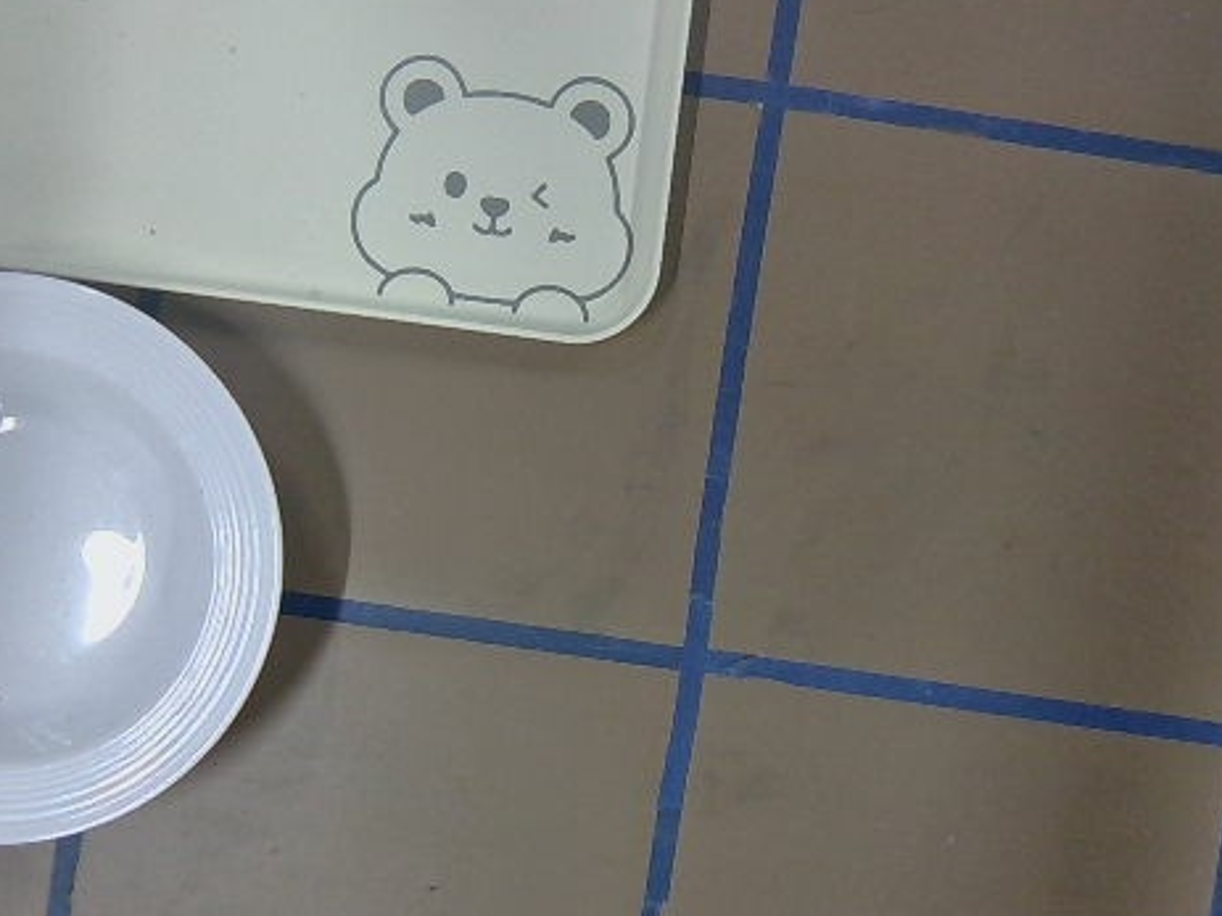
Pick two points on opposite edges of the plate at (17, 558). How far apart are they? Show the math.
True size ≈ 22.1 cm
Edge pixels: (50, 278), (50, 838)
Size in pixels = 838 - 278 = 560 px
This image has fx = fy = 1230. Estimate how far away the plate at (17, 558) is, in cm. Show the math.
Distance from the camera = focal length · true size / size in pixels = 1230 · 22.1 / 560 = 48.5 cm
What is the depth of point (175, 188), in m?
0.504
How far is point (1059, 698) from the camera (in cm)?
51.8
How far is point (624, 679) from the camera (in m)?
0.514
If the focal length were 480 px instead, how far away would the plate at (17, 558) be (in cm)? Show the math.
Distance from the camera = focal length · true size / size in pixels = 480 · 22.1 / 560 = 18.9 cm
